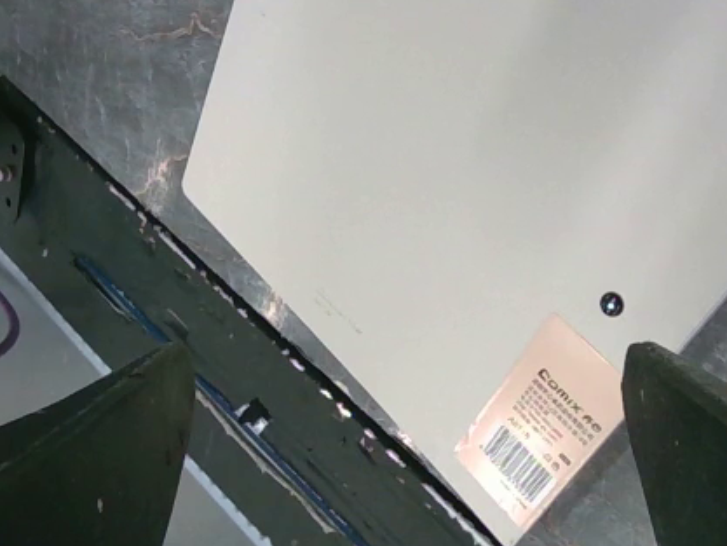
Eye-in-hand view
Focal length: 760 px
Operator: What's the distance between the surface at (231, 217) and the surface at (468, 100)? Tell me briefly.
Robot: About 0.149 metres apart.
Operator: Tell me whether the surface at (231, 217) is closer to the camera than the surface at (492, 454).
Robot: No.
Operator: So how far away from us is the surface at (686, 229) in this picture? Tell me briefly.
Robot: The depth is 0.217 metres.
Operator: Compare the surface at (468, 100) with the surface at (276, 231): which one is closer to the camera? Tell me briefly.
Robot: The surface at (468, 100) is nearer.
Operator: Determine whether the surface at (726, 306) is positioned at a distance of less than 0.6 metres from the camera.
Robot: Yes.
Operator: 0.7 metres: is the surface at (375, 191) farther than that from the camera?
Robot: No.
